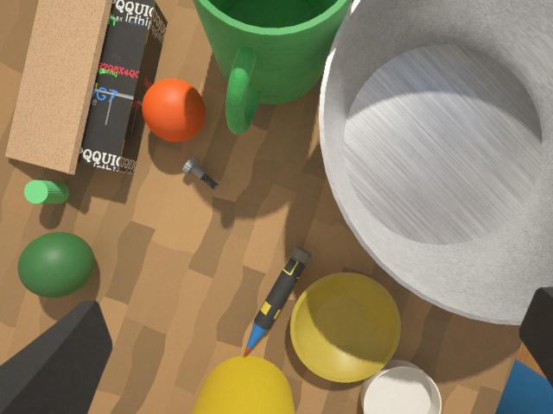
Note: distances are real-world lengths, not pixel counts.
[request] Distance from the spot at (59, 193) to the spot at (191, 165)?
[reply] 9.9 cm
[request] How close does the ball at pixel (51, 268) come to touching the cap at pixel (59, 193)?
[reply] 2.2 cm
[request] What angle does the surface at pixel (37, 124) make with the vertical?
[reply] 64°
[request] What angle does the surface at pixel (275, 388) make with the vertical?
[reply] 1°
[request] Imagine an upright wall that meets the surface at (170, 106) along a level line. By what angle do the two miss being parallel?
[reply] 79°
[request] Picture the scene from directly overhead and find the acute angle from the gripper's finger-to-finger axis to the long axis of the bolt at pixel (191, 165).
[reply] 42°
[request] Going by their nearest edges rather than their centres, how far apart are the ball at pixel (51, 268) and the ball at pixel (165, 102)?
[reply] 9.1 cm
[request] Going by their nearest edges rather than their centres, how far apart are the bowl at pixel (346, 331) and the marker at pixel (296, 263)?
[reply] 1.0 cm
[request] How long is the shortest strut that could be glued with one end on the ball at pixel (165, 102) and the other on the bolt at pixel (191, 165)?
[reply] 1.3 cm
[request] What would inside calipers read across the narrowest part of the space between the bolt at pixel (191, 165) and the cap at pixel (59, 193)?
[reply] 8.9 cm
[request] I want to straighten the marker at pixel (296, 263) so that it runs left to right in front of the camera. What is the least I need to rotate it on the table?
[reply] 60°
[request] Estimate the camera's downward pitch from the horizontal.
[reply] 89°
